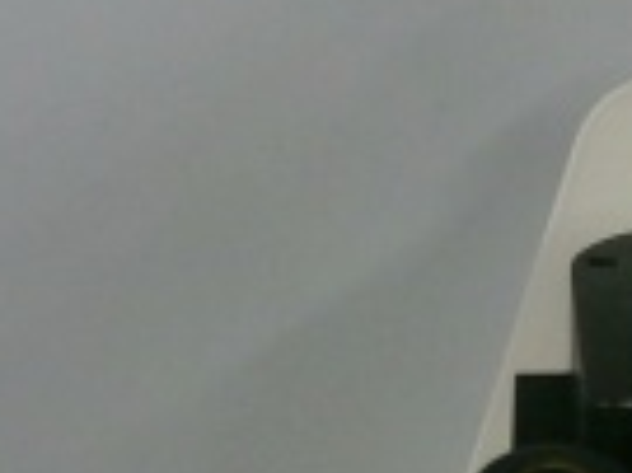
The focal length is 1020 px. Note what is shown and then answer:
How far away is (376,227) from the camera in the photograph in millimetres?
161

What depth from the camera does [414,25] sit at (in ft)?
0.567

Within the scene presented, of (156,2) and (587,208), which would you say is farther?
(156,2)

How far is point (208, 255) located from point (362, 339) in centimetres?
2.9

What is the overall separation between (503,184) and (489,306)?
20mm

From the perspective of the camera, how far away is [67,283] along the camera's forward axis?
17.1 cm

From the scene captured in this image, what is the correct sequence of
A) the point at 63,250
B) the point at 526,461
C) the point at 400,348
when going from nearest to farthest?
1. the point at 526,461
2. the point at 400,348
3. the point at 63,250

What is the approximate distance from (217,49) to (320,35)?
0.018 m

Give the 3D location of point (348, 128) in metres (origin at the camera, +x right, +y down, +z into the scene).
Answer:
(0.006, -0.017, 0.169)

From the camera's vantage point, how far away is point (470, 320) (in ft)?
0.497

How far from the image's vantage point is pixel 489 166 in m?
0.160

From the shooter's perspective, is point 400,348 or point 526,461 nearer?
point 526,461

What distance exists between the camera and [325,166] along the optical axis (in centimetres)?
16.7

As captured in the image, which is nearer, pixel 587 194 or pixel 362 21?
pixel 587 194

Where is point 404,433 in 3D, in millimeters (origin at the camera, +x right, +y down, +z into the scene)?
(13, 28, 148)

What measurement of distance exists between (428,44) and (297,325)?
52 mm

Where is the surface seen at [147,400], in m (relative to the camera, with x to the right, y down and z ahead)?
(-0.024, 0.024, 0.161)

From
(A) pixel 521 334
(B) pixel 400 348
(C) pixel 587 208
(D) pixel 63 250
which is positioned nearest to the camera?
(A) pixel 521 334

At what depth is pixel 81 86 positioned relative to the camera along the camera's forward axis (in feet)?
0.606

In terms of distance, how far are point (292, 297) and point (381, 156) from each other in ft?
0.086

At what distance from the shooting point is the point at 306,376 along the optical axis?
0.155 m

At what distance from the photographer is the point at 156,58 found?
0.183 meters
